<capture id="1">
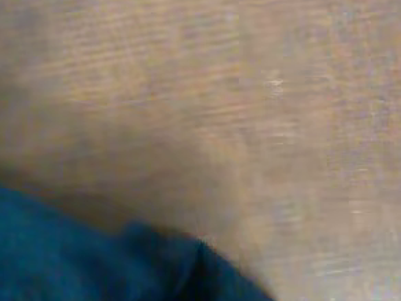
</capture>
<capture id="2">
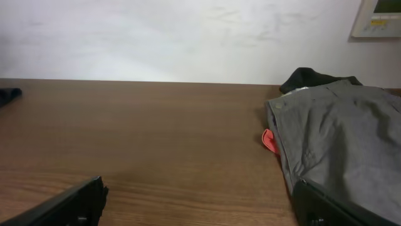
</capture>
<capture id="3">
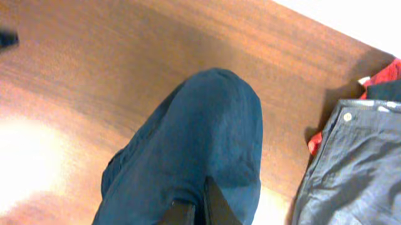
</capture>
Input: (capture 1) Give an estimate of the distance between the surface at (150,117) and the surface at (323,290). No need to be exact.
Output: 0.06 metres.
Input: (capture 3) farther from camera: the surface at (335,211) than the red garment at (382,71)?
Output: Nope.
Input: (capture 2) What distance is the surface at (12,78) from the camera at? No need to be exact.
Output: 0.68 metres.
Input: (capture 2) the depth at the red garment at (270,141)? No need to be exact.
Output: 0.37 metres.
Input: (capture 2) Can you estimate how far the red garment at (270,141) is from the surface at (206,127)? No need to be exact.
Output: 0.13 metres.
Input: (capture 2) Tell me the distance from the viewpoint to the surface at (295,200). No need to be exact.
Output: 0.09 metres.
